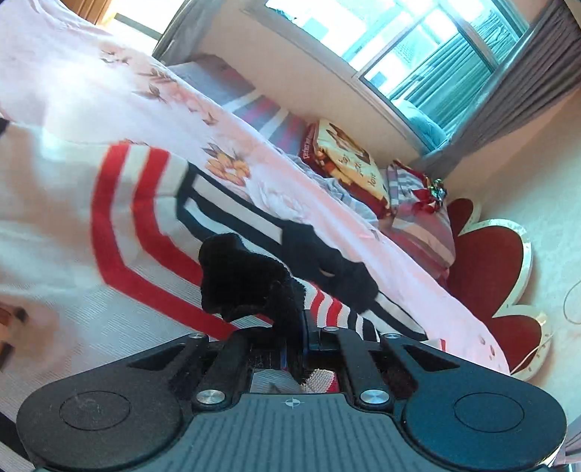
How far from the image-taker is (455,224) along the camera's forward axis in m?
1.684

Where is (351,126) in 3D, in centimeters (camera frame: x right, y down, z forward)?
(38.8, -70.7, 168.9)

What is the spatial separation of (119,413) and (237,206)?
9.62 inches

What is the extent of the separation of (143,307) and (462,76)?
3360mm

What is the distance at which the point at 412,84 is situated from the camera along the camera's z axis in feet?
8.032

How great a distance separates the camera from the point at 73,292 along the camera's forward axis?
0.126 metres

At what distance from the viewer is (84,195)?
0.166 meters

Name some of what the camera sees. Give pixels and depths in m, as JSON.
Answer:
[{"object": "white knit sweater", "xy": [135, 222], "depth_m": 0.187}]

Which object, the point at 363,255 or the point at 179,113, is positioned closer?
the point at 179,113

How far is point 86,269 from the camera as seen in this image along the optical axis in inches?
5.59

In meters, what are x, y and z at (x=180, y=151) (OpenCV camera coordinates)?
(-0.123, -0.096, 0.287)

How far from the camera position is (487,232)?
4.601ft

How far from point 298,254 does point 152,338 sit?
18.2 cm

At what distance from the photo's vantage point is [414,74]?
7.837 ft

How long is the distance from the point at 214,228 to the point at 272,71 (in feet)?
5.389

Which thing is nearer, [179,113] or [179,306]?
[179,306]

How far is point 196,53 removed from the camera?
1.459 m

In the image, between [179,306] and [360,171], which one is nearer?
[179,306]
